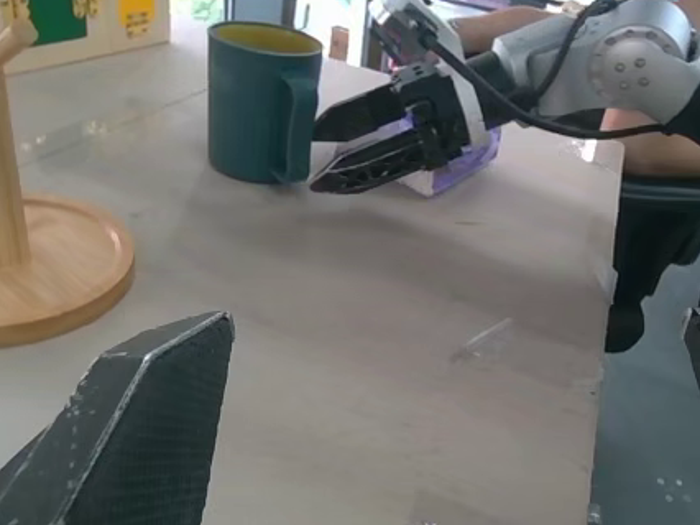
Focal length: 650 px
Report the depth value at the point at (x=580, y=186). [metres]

0.551 m

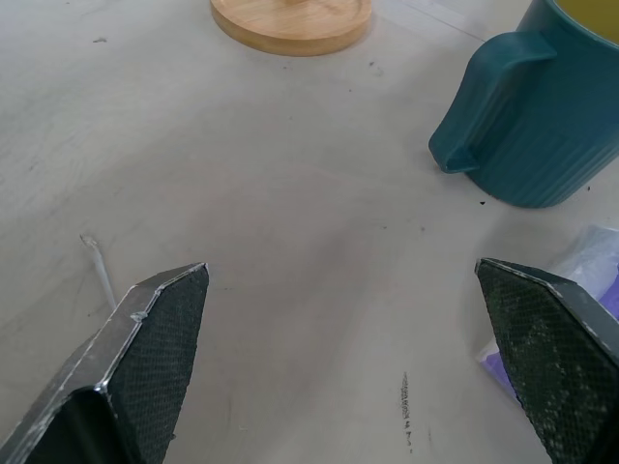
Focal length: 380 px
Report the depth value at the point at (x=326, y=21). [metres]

0.267 m

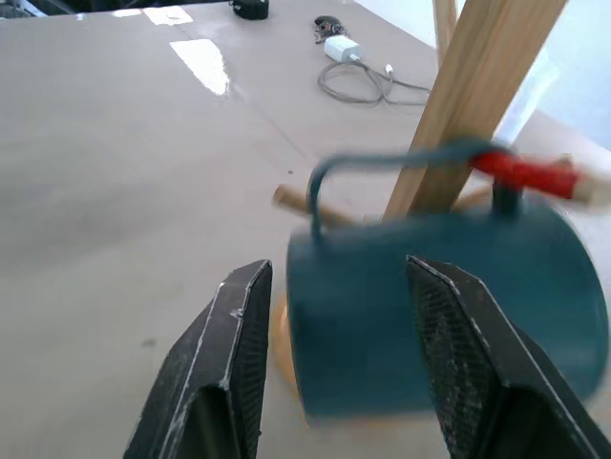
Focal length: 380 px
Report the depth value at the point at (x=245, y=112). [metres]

0.425 m

